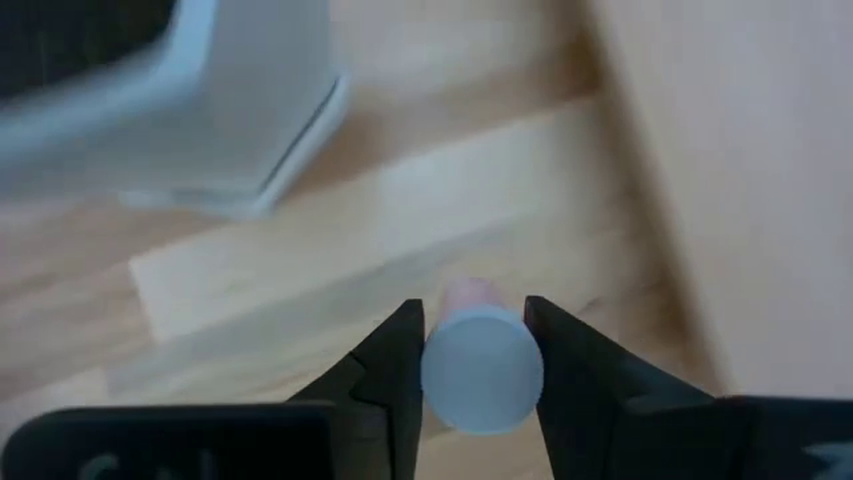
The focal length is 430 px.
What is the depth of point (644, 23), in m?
0.169
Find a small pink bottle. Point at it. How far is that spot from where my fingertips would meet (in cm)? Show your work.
Where the fingertips would meet: at (471, 319), depth ~ 11.0 cm
Small pink bottle: at (481, 366), depth ~ 8.9 cm
Ahead = object depth - fingertip depth = 8.9 - 11.0 = -2.1 cm
Right of the fingertips ~ 0.0 cm
Down from the fingertips ~ 0.6 cm
Total distance = sqrt(ahead**2 + right**2 + down**2) = sqrt((-2.1)**2 + 0.0**2 + 0.6**2) = 2.2 cm
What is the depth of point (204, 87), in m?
0.080
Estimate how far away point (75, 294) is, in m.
0.209
